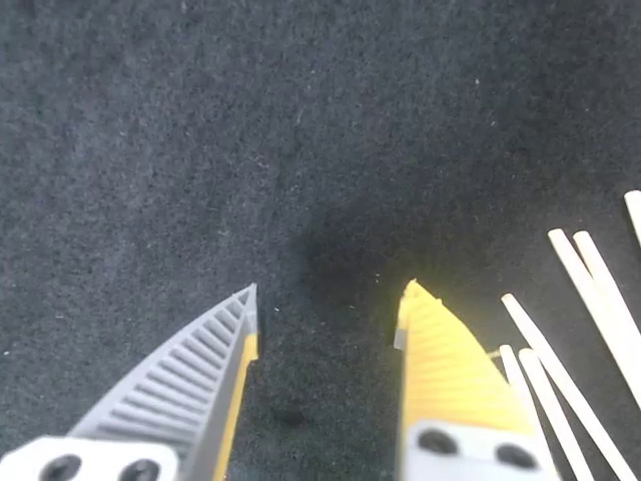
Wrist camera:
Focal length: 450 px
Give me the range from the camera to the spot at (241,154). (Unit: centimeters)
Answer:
13.4
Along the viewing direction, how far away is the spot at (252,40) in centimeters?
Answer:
12.5
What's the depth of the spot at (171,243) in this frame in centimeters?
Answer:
14.0
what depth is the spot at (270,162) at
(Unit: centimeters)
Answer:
13.5
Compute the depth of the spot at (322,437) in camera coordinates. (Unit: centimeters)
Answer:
16.6
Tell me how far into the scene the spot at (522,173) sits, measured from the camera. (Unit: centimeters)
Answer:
14.1
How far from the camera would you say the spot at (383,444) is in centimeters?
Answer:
16.8
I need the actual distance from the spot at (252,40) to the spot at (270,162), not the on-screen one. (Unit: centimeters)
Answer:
3.4
